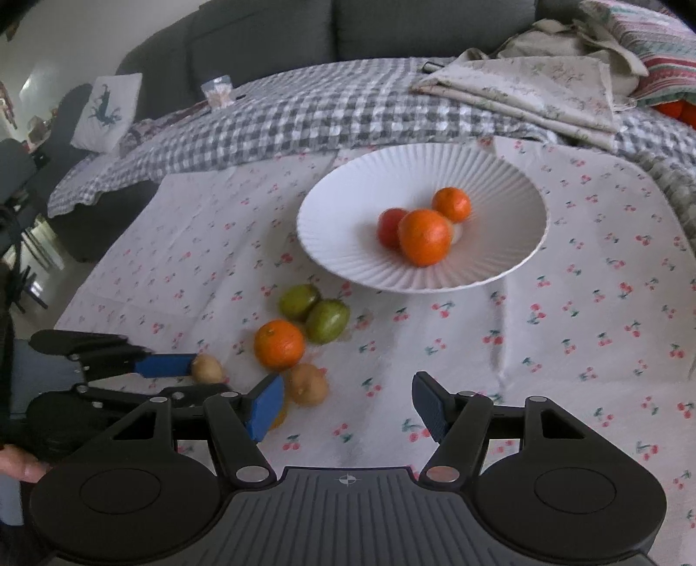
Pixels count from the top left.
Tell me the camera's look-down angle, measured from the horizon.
46°
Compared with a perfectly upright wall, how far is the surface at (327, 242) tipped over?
59°
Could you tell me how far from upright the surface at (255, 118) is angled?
69°
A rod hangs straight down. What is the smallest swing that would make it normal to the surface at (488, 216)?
23°
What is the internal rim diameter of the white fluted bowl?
20.1 centimetres
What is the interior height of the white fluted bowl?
3.4 centimetres
